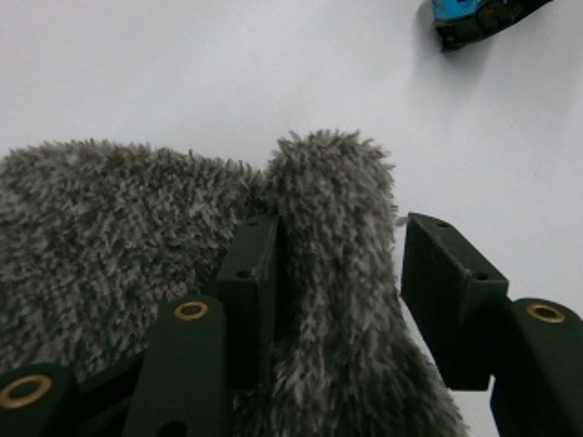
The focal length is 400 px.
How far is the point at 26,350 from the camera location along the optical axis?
82mm

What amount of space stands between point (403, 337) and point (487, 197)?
10.0cm

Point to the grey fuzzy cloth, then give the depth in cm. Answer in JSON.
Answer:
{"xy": [104, 237], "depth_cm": 9.8}

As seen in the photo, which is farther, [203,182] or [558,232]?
[558,232]

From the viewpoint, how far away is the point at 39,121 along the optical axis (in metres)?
0.140

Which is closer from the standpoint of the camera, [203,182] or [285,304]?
[285,304]

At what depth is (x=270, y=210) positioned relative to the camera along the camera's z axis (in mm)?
93

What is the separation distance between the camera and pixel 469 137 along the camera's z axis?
166mm

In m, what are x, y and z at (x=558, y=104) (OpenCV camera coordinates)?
(0.129, -0.055, 0.184)

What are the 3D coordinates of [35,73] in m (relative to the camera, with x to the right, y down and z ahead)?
(-0.093, -0.053, 0.147)

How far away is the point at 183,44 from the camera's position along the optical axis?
16.3 centimetres

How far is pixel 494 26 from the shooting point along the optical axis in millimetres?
166

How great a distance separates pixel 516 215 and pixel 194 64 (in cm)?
14.2

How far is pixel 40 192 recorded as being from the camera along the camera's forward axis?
10.3 cm

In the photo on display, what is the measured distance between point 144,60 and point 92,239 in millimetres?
90

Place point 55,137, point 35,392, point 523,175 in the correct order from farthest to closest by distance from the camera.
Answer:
point 523,175, point 55,137, point 35,392

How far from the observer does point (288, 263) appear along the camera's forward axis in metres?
0.086

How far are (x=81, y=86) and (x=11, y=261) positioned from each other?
8.3 centimetres
